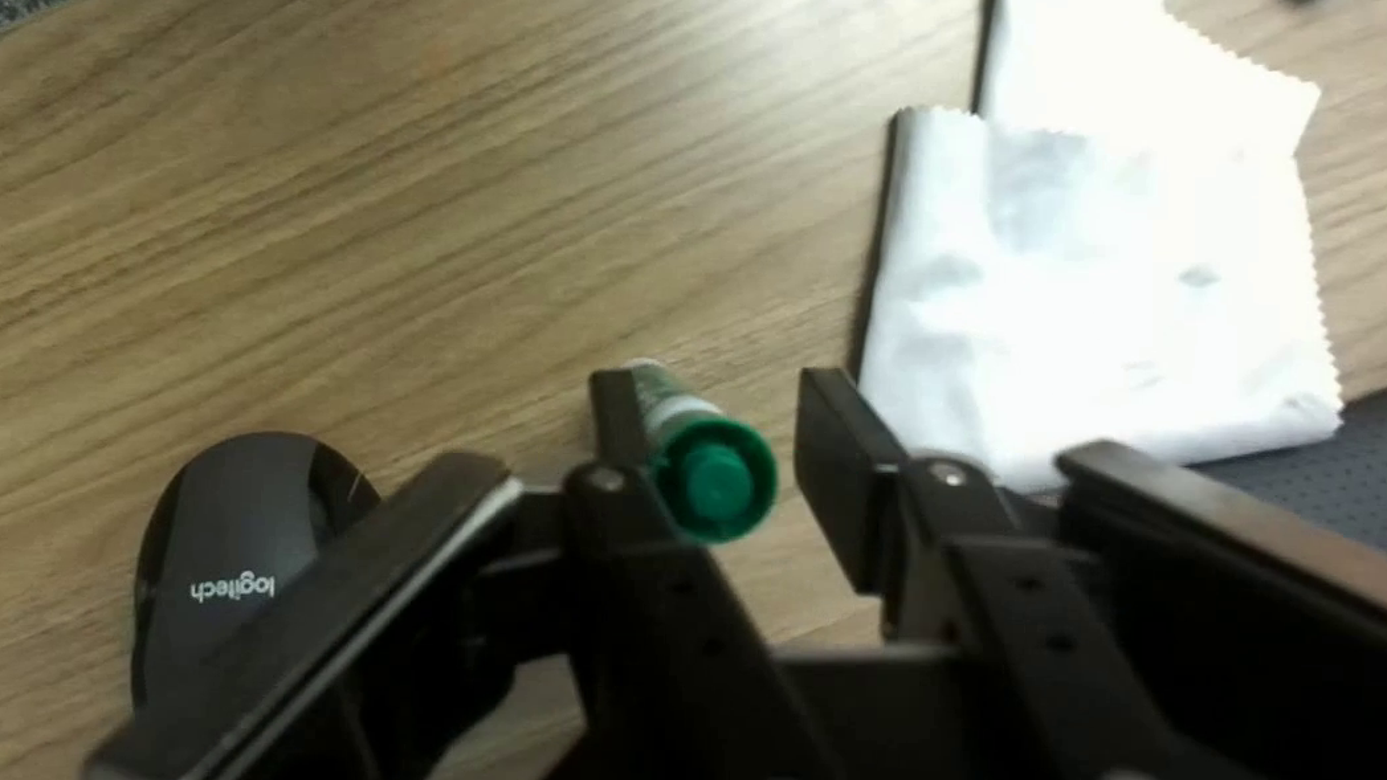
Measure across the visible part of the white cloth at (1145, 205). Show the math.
Physical span ≈ 10.6 cm
Edges: (880, 226), (1304, 193)
Span in pixels = √((1304 − 880)² + (226 − 193)²) = 425 px
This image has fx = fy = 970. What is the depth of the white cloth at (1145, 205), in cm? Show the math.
Distance = focal length × physical span ÷ span in pixels = 970 × 10.6 ÷ 425 = 24.2 cm
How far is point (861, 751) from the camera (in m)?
0.074
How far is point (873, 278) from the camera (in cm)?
25.3
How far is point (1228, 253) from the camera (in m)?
0.244
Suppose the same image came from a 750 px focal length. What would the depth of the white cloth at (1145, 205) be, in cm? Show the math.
Distance = focal length × physical span ÷ span in pixels = 750 × 10.6 ÷ 425 = 18.7 cm
